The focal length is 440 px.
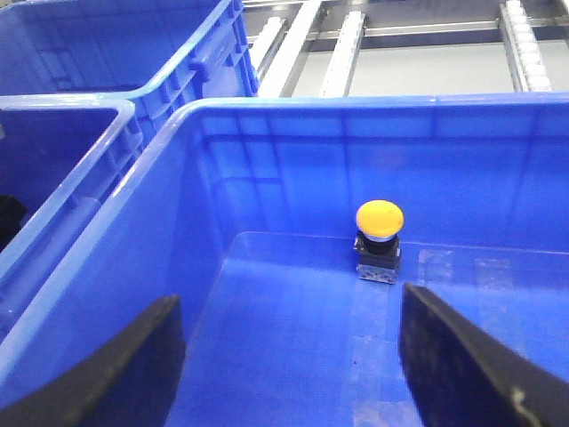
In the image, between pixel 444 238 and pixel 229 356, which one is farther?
pixel 444 238

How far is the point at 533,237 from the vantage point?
0.39 meters

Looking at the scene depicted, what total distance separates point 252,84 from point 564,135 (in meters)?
0.47

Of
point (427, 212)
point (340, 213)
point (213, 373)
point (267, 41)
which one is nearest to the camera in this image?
point (213, 373)

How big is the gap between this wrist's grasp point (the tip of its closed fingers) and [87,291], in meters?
0.20

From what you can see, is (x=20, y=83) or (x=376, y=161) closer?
(x=376, y=161)

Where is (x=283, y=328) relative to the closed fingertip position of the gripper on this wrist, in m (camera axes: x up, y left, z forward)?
(-0.081, 0.002, 0.279)

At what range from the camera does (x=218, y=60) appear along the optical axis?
0.55 m

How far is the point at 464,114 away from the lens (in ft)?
1.07

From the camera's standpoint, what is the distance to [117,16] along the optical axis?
0.70 meters

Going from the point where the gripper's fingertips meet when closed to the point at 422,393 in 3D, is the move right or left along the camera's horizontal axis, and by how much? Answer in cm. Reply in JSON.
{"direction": "right", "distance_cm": 3.0}

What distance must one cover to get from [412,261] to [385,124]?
5.69 inches

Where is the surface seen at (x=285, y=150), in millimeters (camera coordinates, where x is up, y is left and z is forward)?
(47, -4, 392)

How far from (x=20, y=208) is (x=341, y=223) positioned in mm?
393

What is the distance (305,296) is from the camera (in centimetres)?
41.5

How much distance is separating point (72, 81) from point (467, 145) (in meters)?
0.72

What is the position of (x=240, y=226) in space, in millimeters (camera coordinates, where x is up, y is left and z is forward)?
(-25, 45, 474)

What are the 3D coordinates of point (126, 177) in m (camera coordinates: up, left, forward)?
(0.019, 0.114, 0.324)

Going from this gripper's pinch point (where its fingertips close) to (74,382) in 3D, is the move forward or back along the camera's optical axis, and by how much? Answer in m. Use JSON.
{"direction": "back", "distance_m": 0.042}

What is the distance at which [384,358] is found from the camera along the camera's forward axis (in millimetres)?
363

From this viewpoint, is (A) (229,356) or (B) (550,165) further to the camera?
(A) (229,356)

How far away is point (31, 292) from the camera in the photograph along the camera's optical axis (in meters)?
0.29

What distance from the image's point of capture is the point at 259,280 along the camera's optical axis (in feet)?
1.43

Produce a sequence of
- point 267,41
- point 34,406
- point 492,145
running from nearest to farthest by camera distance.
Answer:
point 34,406
point 492,145
point 267,41

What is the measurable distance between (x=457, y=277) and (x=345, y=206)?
0.12m

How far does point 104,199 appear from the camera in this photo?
359 mm

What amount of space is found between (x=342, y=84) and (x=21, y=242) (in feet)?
1.83
